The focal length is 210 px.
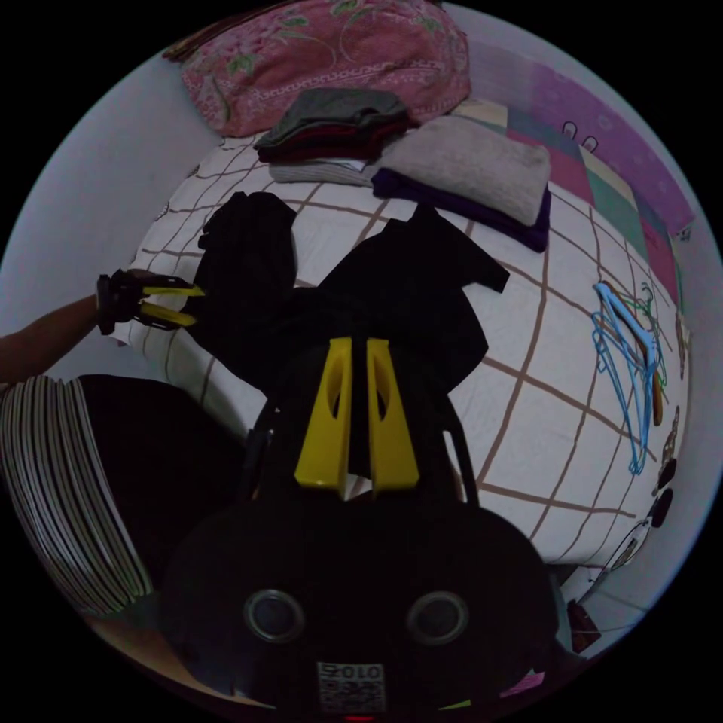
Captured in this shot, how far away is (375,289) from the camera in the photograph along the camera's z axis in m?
0.33

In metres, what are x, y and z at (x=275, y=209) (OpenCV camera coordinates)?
(-0.199, -0.361, 0.377)

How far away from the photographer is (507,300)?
0.31 metres

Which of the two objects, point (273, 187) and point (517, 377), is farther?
point (273, 187)

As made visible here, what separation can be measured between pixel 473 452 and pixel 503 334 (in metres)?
0.20

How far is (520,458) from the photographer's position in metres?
0.28

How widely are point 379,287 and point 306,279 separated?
0.459ft

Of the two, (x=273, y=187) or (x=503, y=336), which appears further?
(x=273, y=187)

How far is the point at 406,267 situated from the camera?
327mm

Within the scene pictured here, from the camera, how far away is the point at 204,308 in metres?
0.38

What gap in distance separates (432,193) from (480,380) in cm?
36.1

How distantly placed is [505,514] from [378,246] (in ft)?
1.70

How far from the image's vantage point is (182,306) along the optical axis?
0.41 metres

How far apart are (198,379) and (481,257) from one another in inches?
24.77

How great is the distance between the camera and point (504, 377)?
0.30 metres

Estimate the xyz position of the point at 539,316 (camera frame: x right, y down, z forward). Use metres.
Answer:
(0.318, -0.094, 0.295)

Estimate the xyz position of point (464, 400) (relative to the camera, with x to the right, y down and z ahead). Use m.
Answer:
(0.158, 0.048, 0.305)

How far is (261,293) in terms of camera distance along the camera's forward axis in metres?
0.36

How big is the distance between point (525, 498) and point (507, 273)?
0.40 metres

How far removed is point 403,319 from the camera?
32.1cm

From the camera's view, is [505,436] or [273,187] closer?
[505,436]
